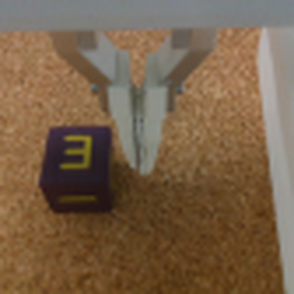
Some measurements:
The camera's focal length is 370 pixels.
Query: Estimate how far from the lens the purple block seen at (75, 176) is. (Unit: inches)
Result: Approximately 7.2 in
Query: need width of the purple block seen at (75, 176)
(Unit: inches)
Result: Approximately 1.2 in
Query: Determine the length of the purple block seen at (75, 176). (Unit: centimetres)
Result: Approximately 4.5 cm
